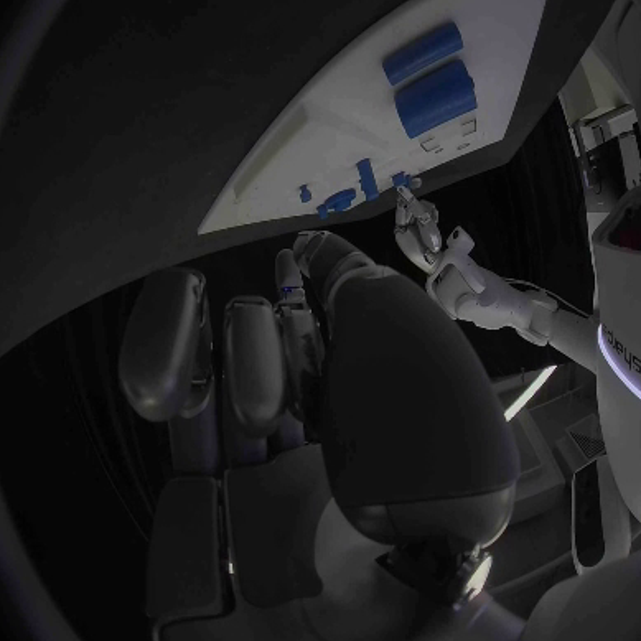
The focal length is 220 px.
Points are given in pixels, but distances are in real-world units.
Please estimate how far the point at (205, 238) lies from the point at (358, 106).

~264 mm

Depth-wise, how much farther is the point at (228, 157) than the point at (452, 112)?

~39 mm

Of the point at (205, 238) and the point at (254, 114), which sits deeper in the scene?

The point at (205, 238)

